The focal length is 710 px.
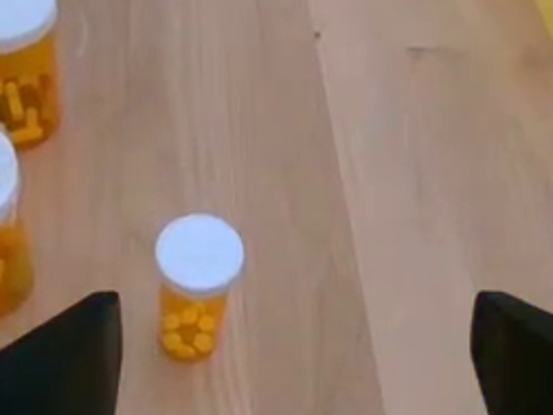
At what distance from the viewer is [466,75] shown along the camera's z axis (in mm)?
360

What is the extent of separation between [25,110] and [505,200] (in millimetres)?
209

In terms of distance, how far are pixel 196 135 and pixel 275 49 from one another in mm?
68

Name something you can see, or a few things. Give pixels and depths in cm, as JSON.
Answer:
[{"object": "small bottle", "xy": [196, 286], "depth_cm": 20.4}]

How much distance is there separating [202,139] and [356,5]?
4.93 inches

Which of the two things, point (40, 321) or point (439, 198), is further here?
point (439, 198)

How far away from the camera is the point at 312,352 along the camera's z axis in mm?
265

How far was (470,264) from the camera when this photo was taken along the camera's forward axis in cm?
29.7

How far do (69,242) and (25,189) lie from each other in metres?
0.031

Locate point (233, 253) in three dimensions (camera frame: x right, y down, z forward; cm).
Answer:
(-1.3, 1.4, 21.2)

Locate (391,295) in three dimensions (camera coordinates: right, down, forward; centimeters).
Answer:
(4.4, 3.4, 28.4)

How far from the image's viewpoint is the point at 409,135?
33.3 cm

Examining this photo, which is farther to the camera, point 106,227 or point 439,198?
point 439,198

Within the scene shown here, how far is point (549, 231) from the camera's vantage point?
0.313 metres

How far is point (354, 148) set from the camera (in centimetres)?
32.2

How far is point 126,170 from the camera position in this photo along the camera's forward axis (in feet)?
0.974

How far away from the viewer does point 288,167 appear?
1.021 feet

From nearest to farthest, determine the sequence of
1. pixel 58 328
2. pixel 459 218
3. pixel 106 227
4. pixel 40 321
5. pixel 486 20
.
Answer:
pixel 58 328 → pixel 40 321 → pixel 106 227 → pixel 459 218 → pixel 486 20
